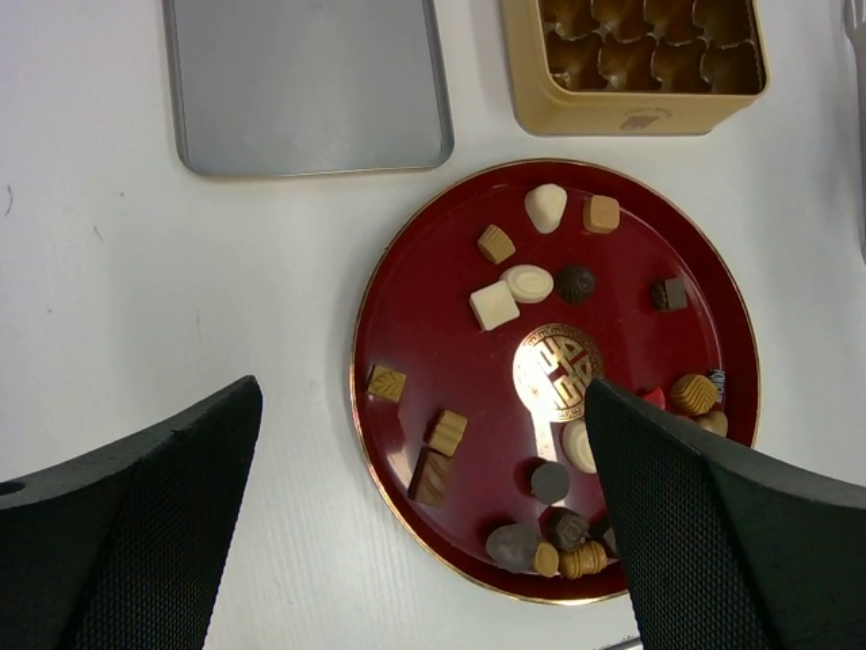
**Question:** If this photo were printed as a transparency, would the chocolate near (575,280) appear on the right or left when viewed face-down?
**Answer:** Left

**Question:** Hooking the chocolate near (575,280) and towing it leftward across the picture would take it which way, away from the centre or toward the centre?
**Answer:** Toward the centre

